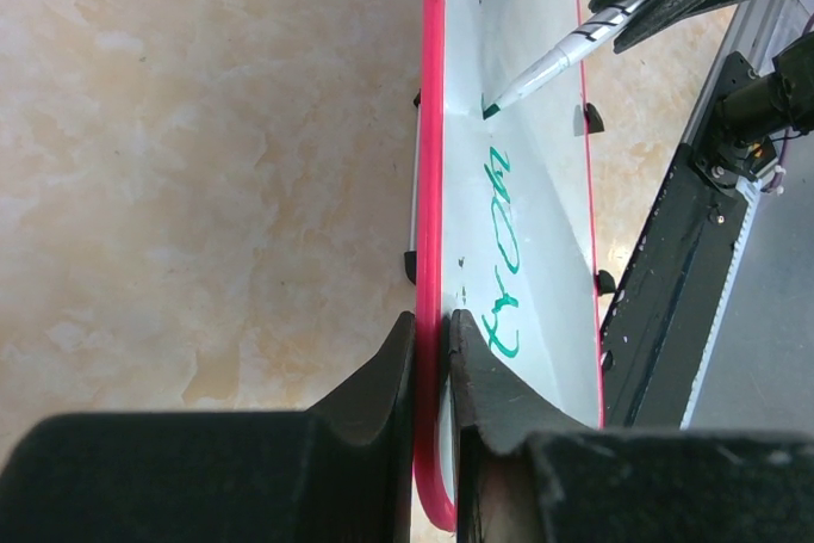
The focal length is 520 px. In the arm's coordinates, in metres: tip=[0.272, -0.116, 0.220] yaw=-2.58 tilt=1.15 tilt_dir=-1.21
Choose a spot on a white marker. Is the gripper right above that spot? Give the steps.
White marker: at (610, 18)
Where the gripper would land: (301, 355)
Error right in the image ≈ 0.059 m
Error up in the image ≈ 0.109 m
Image right, in the arm's axes = (cos(yaw), sin(yaw)) = (cos(-2.58), sin(-2.58)) = (-0.846, -0.533)
Image up, in the arm's axes = (-sin(yaw), cos(yaw)) = (0.533, -0.846)
Move = error right · image right + error up · image up = 0.059 · (-0.846, -0.533) + 0.109 · (0.533, -0.846) = (0.008, -0.124) m
New position = tip + move = (0.272, -0.116) + (0.008, -0.124) = (0.280, -0.240) m
Length of the move = √(0.008² + (-0.124)²) = 0.124 m
Lined up (within 0.02 m)? 0.124 ≥ 0.02, so no
